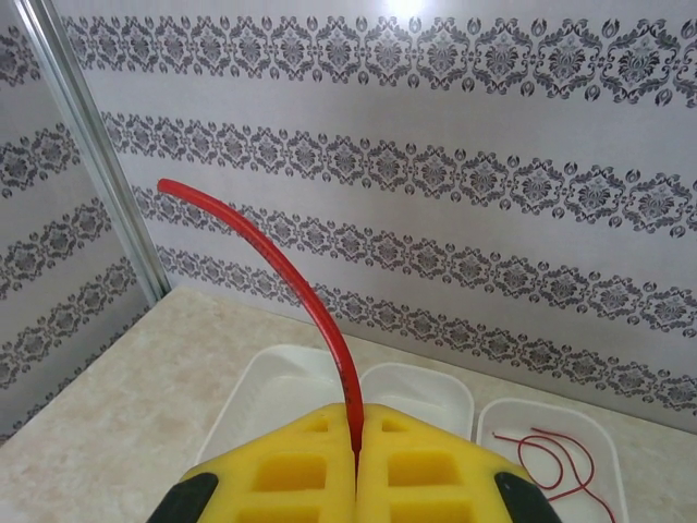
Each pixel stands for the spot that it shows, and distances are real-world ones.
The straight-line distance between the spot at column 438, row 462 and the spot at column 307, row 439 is 2.2 cm.
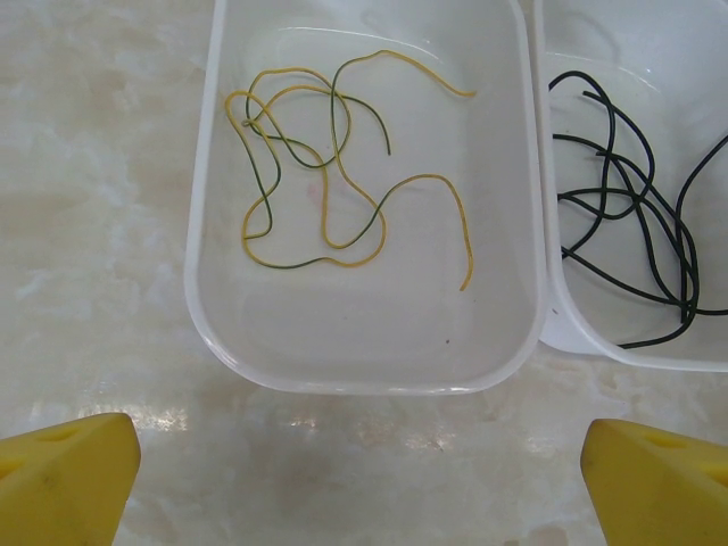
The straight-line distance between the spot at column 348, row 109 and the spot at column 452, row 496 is 23.7 cm.
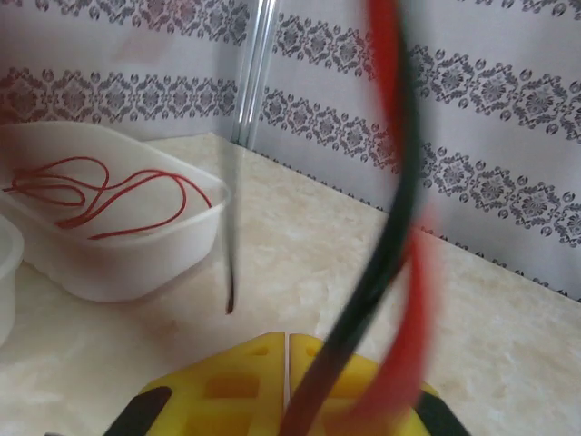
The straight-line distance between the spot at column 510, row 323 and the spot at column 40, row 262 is 42.9 cm.
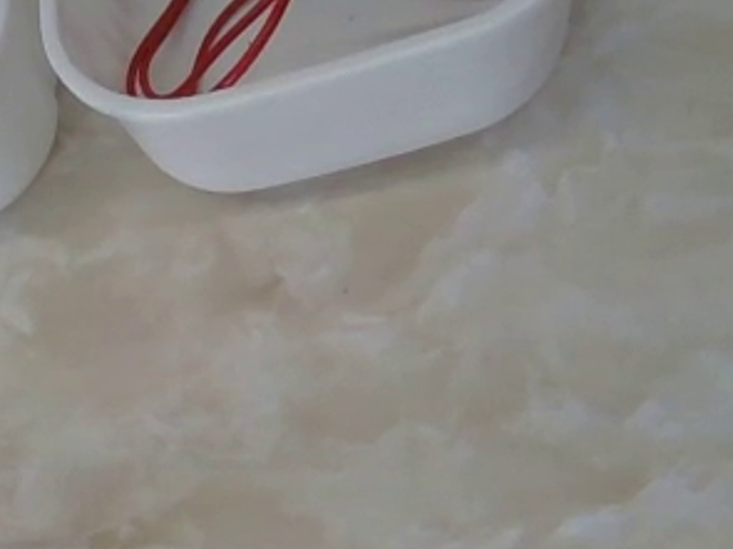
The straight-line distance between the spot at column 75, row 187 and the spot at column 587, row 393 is 18.6 cm.
